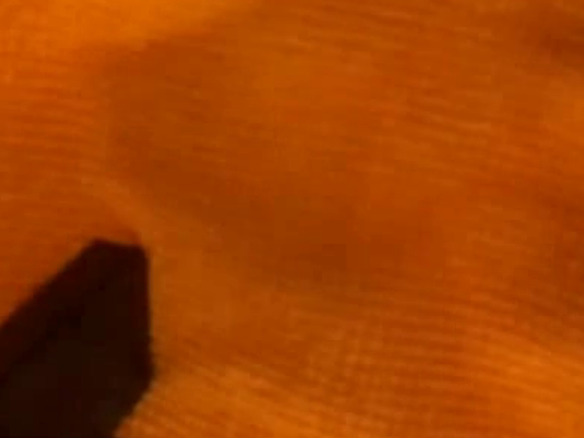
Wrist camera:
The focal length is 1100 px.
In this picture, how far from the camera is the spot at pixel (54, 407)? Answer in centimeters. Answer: I'd say 11.3 centimeters.
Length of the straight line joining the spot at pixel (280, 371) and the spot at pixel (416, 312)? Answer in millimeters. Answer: About 21 millimeters apart.
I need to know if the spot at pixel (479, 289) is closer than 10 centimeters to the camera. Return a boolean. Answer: False
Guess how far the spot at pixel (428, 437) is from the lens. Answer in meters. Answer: 0.166 meters or so.
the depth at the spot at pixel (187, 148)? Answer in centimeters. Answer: The depth is 15.3 centimeters.
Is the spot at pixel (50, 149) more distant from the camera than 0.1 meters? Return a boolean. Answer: True
